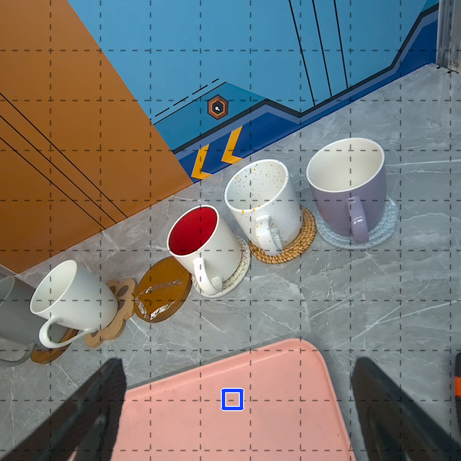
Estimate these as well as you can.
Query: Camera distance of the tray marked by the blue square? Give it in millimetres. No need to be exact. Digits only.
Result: 285
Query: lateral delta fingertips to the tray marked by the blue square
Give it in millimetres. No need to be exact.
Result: 8 left
